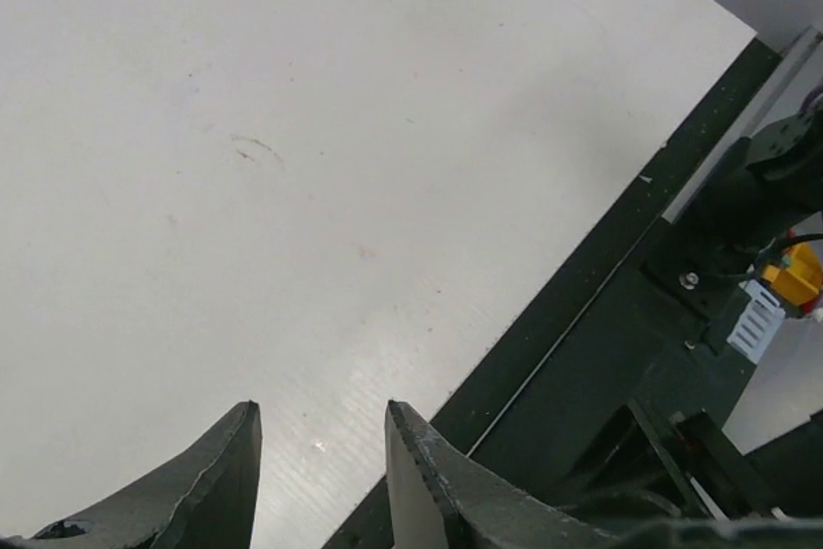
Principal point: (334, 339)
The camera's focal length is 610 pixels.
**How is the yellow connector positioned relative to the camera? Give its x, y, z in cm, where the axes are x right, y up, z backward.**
(38.5, 5.1, -49.7)

